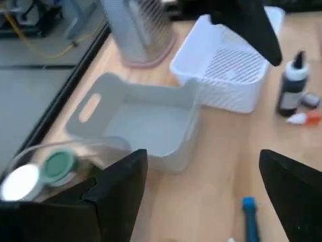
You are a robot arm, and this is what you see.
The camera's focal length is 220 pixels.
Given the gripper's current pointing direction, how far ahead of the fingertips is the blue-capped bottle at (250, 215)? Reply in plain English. 4.8 inches ahead.
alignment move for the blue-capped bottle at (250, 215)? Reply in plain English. 2.8 inches right and 5.9 inches down.
